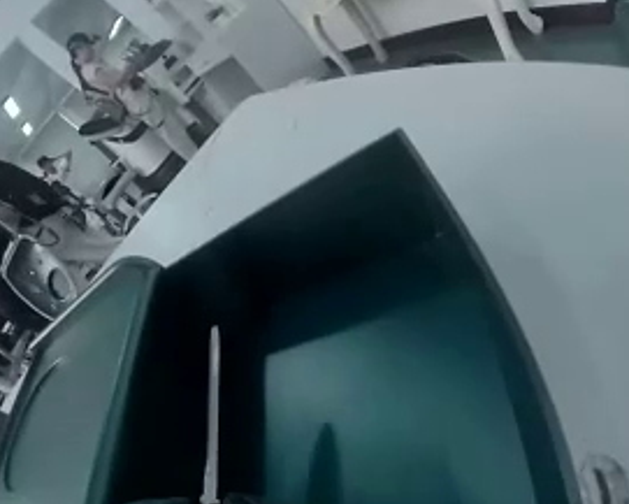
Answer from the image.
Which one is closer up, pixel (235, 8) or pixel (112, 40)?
Looks like pixel (235, 8).
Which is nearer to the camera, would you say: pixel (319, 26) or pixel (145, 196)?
Pixel (319, 26) is closer to the camera.
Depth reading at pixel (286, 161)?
The camera is 34 centimetres from pixel (286, 161).
